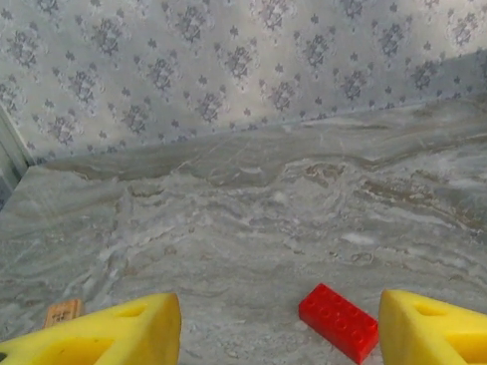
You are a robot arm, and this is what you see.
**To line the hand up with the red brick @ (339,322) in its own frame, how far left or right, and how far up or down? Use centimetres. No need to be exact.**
right: 5 cm, down: 17 cm

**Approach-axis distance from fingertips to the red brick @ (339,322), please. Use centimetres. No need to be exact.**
16 cm

